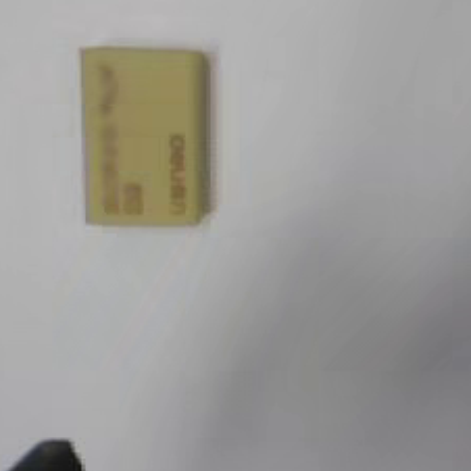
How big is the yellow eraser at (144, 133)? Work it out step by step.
Actual span ≈ 3.1 cm
Opposite edges: (144, 51), (144, 224)
Apparent span = 224 - 51 = 173 px
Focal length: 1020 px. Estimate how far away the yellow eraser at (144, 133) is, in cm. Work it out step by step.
Distance = focal length × actual span / apparent span = 1020 × 3.1 / 173 = 18.3 cm
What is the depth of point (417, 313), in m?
0.203
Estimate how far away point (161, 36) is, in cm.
19.1
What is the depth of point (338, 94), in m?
0.193
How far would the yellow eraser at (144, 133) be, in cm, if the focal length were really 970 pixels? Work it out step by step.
Distance = focal length × actual span / apparent span = 970 × 3.1 / 173 = 17.4 cm
